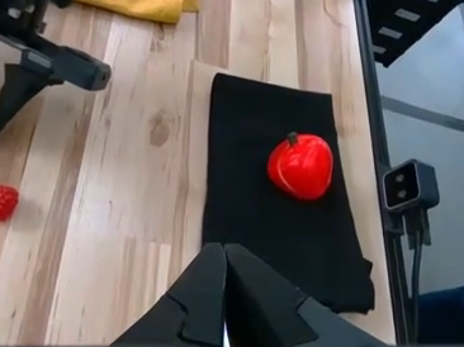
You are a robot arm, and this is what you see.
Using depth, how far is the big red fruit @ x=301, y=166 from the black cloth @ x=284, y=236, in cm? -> Around 6.5 cm, point to point.
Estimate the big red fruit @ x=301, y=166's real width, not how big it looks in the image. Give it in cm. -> It's about 6.0 cm across.
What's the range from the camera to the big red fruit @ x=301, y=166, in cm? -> It's about 37.1 cm away.
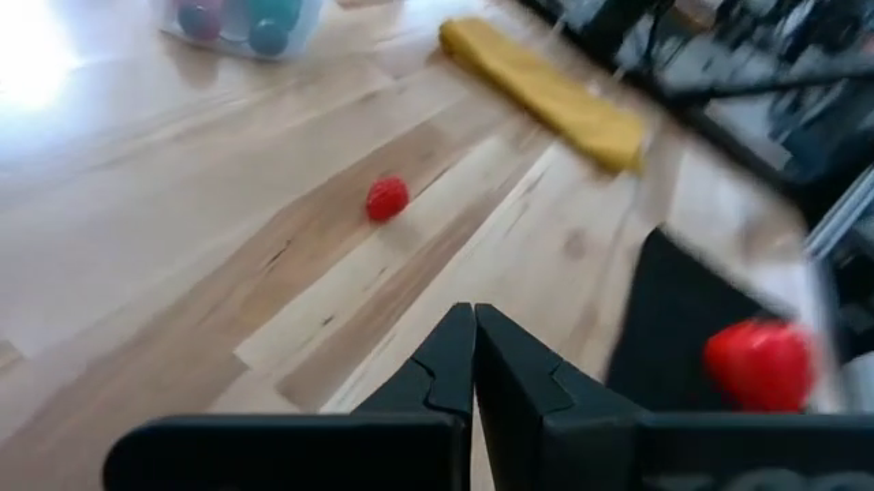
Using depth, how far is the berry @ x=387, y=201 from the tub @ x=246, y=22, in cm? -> Around 15.3 cm, point to point.
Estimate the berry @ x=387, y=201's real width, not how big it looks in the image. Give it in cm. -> It's about 3.0 cm across.
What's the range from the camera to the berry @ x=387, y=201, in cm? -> It's about 25.6 cm away.
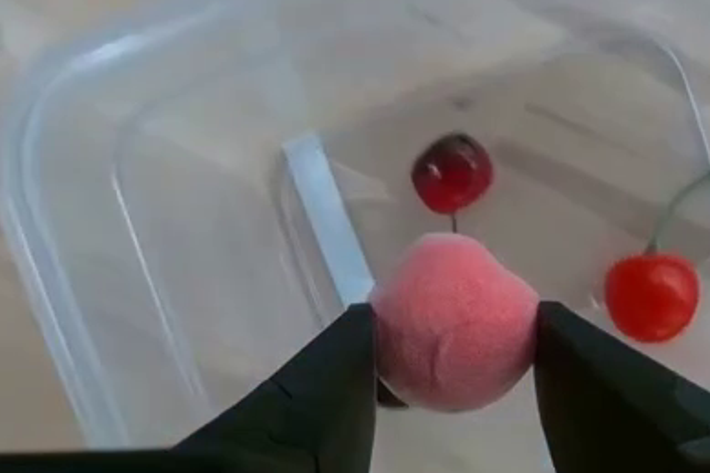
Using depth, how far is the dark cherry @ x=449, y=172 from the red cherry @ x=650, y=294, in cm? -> Around 6.5 cm, point to point.
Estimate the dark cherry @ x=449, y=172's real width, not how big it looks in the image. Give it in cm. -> It's about 2.4 cm across.
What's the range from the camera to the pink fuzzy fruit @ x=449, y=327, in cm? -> It's about 9.6 cm away.
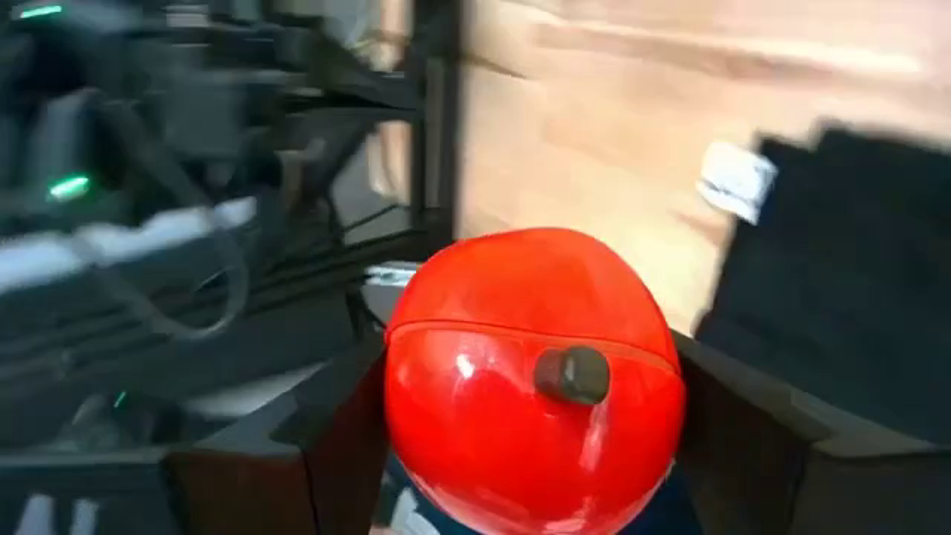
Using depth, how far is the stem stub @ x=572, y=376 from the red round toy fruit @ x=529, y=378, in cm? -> Around 1.0 cm, point to point.
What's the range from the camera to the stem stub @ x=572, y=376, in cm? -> It's about 6.6 cm away.
